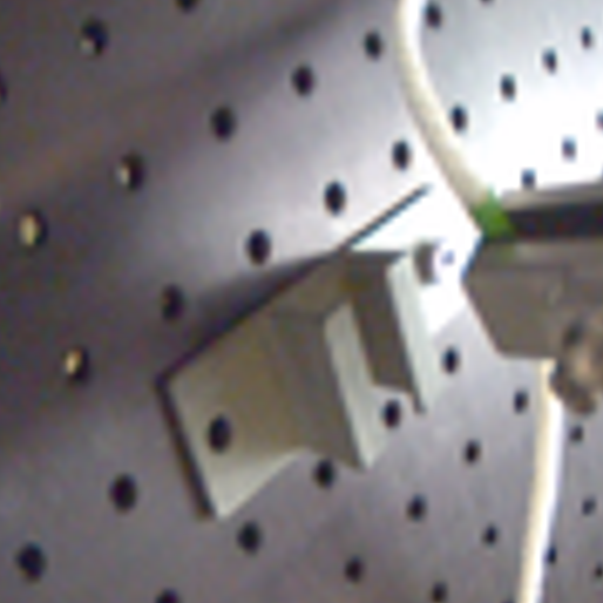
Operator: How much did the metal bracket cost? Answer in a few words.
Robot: Can't tell from the photo.
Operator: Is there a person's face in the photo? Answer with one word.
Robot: No
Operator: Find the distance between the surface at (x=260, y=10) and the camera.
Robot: Approximately 17.2 cm.
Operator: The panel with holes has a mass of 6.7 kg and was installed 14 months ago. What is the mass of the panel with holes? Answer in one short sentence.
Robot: The panel with holes has a mass of 6.7 kg.
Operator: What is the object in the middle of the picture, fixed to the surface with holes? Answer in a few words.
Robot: A pale metal bracket
